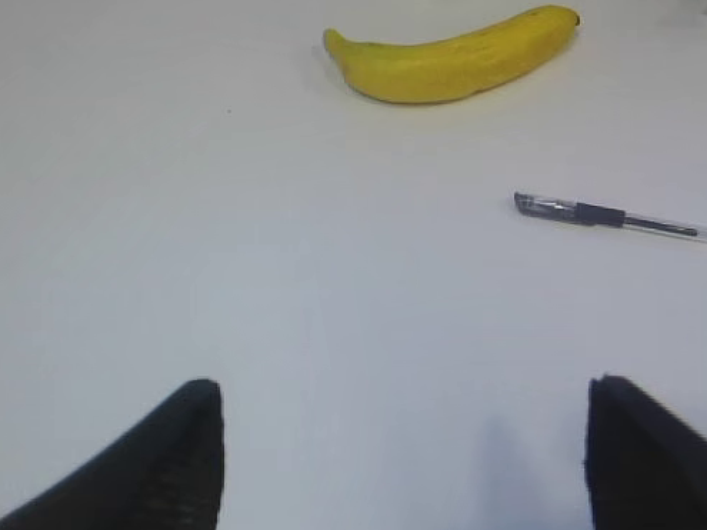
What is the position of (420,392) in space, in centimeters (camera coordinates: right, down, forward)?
(3.5, 6.7, 37.1)

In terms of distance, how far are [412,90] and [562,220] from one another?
0.14 metres

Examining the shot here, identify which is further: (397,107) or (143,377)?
(397,107)

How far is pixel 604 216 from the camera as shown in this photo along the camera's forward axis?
1.399 ft

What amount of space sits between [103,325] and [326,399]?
5.34 inches

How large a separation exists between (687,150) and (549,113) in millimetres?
96

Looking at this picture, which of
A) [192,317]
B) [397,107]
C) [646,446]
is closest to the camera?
[646,446]

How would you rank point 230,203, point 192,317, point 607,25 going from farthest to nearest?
point 607,25 → point 230,203 → point 192,317

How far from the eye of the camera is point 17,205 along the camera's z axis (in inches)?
18.26

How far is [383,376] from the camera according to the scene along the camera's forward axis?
377 millimetres

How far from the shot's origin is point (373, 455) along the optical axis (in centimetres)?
35.2

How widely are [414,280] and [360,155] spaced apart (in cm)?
11.1

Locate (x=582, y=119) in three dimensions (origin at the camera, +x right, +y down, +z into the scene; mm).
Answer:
(161, -103, 486)

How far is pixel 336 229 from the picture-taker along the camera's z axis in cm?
44.0

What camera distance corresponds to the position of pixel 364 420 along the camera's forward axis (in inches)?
14.28

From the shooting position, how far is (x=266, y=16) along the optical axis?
576mm

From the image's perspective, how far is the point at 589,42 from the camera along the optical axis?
0.54 metres

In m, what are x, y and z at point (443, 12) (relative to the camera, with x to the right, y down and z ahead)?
(0.074, -0.208, 0.570)

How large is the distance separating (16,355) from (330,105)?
0.850 ft

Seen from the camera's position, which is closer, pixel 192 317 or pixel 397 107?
pixel 192 317

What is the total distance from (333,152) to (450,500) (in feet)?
0.80

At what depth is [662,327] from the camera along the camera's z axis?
0.39m

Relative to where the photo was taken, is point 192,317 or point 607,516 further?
point 192,317
